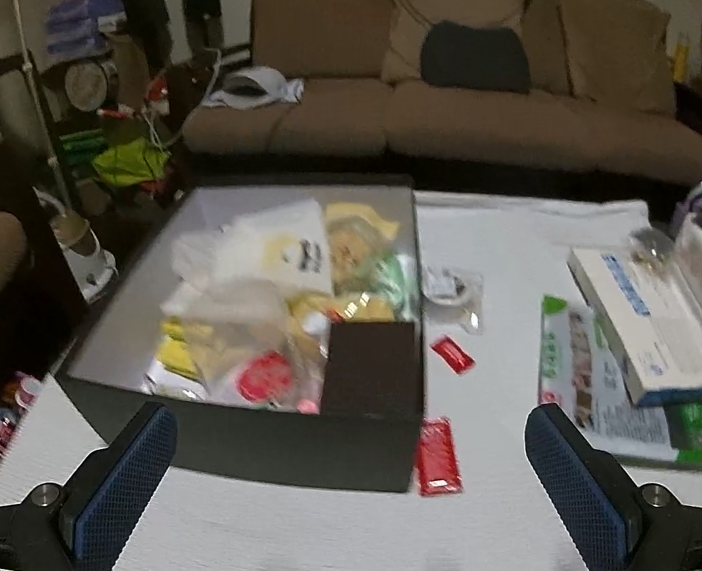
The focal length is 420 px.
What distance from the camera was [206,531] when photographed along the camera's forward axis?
11.01 inches

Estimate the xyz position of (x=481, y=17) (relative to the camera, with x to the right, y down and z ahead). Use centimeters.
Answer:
(46.7, -95.6, 121.8)

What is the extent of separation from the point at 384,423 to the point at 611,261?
0.433m

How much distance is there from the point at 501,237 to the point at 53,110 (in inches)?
75.27

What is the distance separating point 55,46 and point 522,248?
1.982m

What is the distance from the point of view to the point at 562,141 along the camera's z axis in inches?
39.63

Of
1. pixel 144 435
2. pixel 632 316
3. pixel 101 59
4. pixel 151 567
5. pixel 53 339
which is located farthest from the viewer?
pixel 101 59

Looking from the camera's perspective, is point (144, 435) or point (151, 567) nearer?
point (144, 435)

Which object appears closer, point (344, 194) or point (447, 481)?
point (447, 481)

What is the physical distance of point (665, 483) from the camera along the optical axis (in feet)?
0.893

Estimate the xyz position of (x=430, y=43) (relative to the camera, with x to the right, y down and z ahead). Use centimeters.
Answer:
(27.8, -84.0, 126.4)

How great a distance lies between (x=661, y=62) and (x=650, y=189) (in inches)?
29.08

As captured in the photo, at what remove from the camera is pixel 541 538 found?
26.1cm

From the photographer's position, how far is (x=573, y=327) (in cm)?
41.8

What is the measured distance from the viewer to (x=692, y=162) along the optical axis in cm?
95.9

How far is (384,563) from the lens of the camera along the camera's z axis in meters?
0.261

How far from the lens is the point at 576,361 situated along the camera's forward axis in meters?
0.379

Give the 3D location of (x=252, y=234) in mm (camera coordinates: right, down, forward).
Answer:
(-104, -54, 432)

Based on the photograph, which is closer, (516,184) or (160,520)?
(160,520)

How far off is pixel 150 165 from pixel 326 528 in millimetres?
1348

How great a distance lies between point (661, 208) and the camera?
105.4cm

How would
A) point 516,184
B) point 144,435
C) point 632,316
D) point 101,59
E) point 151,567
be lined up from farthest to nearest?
point 101,59
point 516,184
point 632,316
point 151,567
point 144,435

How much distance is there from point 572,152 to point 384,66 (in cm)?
75.3
